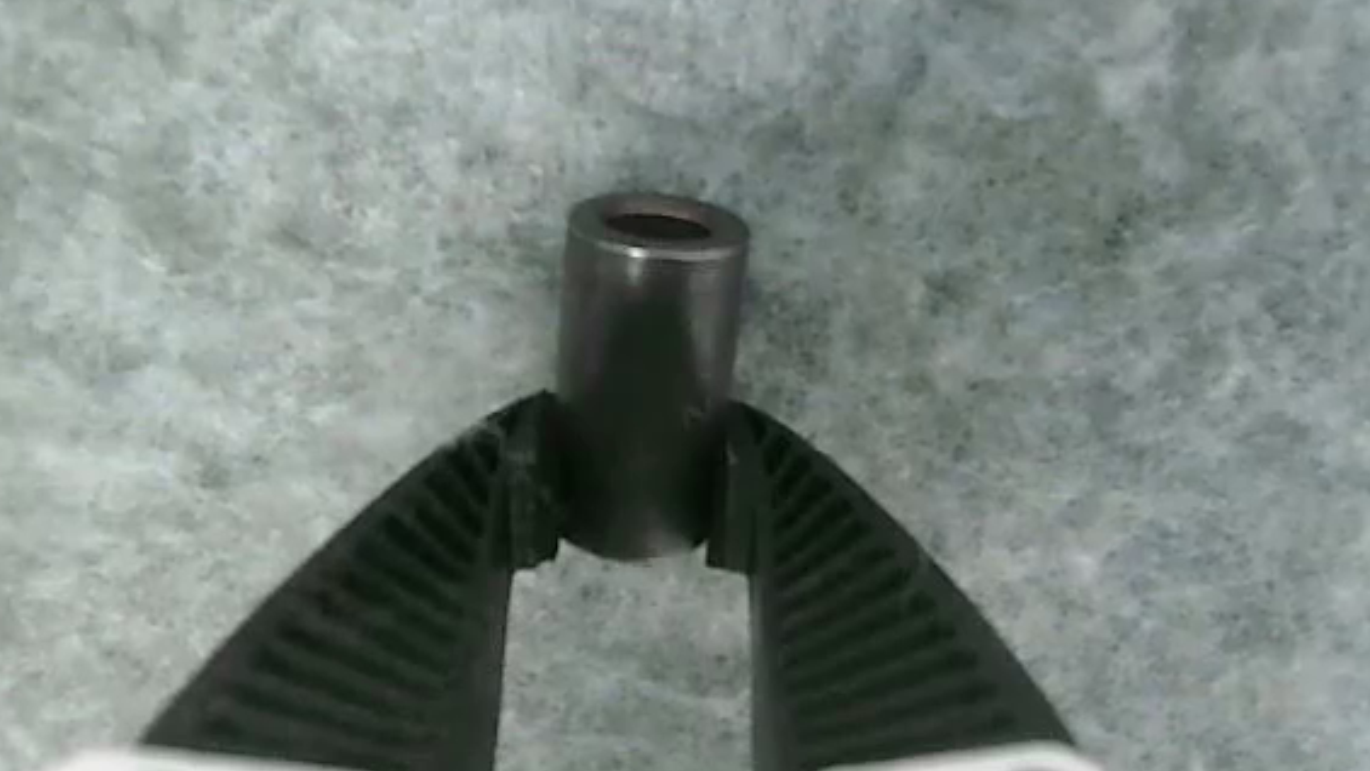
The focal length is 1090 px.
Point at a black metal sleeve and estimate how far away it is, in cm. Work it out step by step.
Position in the image: (646, 328)
Edge pixels: (632, 557), (660, 192)
Span in the image = √((660 - 632)² + (557 - 192)²) = 366 px
Actual span ≈ 3.9 cm
Depth = focal length · actual span / span in the image = 1090 · 3.9 / 366 = 11.6 cm
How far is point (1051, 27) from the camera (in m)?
0.119
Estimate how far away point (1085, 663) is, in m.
0.136
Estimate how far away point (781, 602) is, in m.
0.097
